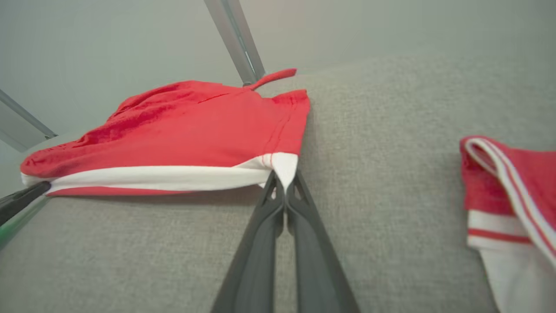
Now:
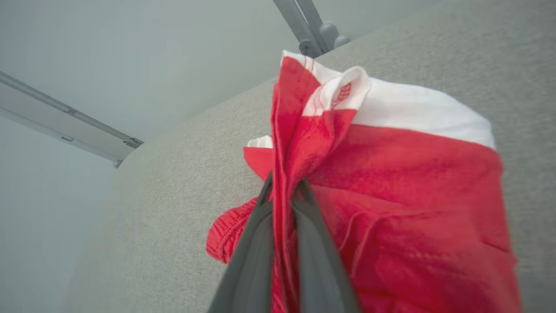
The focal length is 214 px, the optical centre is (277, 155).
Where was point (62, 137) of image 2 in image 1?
out of view
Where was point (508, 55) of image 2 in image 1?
[318, 100]
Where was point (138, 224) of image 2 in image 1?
out of view
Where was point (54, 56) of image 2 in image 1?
out of view
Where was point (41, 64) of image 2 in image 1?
out of view
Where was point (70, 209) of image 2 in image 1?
out of view
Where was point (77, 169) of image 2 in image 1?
out of view
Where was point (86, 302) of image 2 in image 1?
out of view
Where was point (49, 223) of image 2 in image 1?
out of view
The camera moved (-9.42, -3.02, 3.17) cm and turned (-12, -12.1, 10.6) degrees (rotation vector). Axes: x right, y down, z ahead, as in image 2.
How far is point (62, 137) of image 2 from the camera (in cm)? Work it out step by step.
In image 1: out of view, so can't triangulate
Depth by eye ≈ 77.7 cm
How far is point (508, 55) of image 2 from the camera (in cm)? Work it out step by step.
In image 1: (318, 100)
Lens distortion: too large to triangulate
Depth by eye ≈ 13.6 cm
